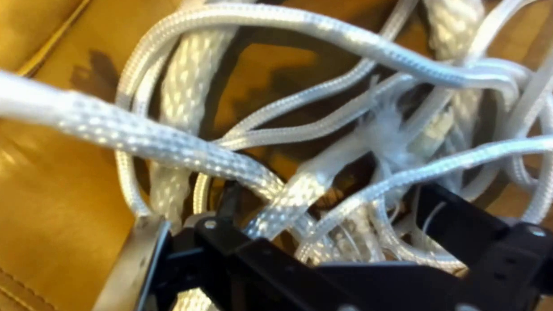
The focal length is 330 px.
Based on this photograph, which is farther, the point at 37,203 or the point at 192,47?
the point at 37,203

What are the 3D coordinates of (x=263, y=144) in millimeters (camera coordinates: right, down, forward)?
(-6, -5, 144)

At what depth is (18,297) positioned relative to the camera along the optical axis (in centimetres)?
15.3

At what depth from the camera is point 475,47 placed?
130 mm

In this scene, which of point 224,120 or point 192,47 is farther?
point 224,120

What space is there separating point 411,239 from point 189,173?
0.108 m

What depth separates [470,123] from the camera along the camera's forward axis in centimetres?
14.1

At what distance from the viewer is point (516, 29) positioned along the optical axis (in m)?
0.135

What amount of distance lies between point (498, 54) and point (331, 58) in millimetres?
70

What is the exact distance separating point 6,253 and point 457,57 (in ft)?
0.720

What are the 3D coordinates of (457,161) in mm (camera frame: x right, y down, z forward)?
(75, 2, 137)

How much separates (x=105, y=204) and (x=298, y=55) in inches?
4.64

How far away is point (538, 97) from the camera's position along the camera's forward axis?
132mm

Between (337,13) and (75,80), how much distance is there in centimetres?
12.0

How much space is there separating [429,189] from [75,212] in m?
0.166

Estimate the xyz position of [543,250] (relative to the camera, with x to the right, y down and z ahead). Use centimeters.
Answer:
(7.8, 2.8, 9.7)

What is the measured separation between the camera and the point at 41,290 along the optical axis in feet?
0.519

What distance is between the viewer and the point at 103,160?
0.157 m

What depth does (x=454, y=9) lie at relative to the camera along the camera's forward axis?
12.8 centimetres

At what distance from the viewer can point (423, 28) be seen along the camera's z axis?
0.451ft
